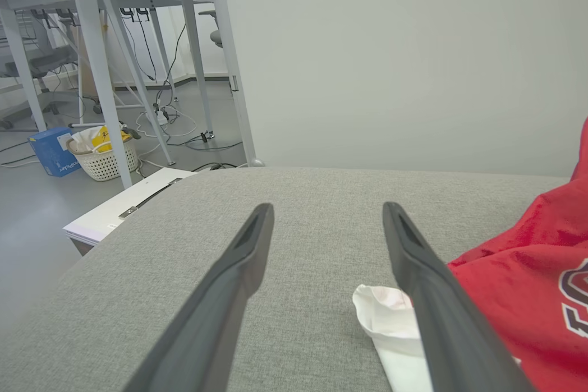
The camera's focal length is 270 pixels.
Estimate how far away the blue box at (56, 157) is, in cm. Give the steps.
Real span ≈ 22.1 cm
Edge pixels: (47, 130), (63, 176)
Span in pixels = sqrt((63 - 47)^2 + (176 - 130)^2) = 49 px
Distance = focal length * real span / span in pixels = 270 * 22.1 / 49 = 121.8 cm
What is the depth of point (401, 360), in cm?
17.7
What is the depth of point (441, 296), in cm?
6.6
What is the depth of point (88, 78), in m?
2.062
